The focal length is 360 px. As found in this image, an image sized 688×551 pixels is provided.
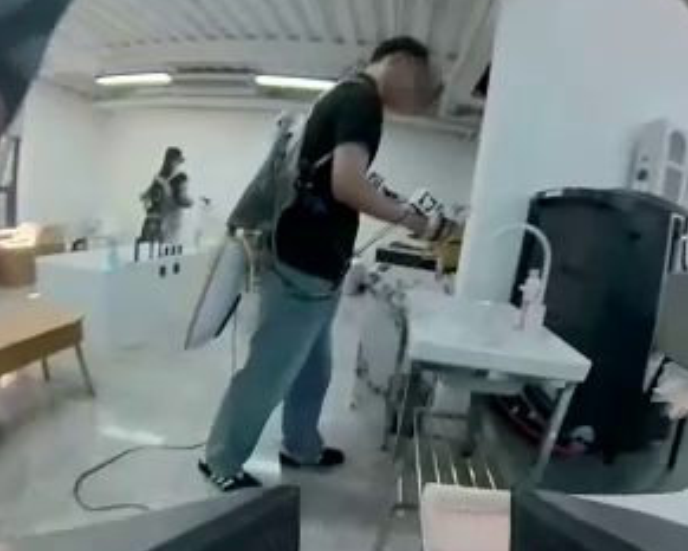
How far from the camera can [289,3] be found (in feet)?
9.021

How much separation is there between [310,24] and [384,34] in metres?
0.686

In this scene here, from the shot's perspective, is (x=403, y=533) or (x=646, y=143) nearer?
(x=403, y=533)

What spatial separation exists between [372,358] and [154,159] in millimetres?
4794

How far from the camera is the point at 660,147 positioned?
1.814m

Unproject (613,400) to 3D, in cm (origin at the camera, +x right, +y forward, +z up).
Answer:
(101.4, 106.6, -46.2)

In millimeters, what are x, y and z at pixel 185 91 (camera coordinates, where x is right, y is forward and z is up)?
(-2170, 4527, 2497)

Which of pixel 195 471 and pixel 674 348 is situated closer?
pixel 674 348

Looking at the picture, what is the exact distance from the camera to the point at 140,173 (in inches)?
198.48

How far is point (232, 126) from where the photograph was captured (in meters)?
4.739

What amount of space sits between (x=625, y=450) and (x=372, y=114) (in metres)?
1.576

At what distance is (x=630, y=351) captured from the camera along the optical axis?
41.01 inches

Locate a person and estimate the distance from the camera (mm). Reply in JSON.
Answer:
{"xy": [310, 275], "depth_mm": 1104}

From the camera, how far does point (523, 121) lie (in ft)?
4.842

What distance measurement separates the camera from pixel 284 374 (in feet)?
3.846

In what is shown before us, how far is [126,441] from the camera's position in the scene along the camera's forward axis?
55.27 inches

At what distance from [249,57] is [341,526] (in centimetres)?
416.8

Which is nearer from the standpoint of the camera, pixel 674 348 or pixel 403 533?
pixel 674 348
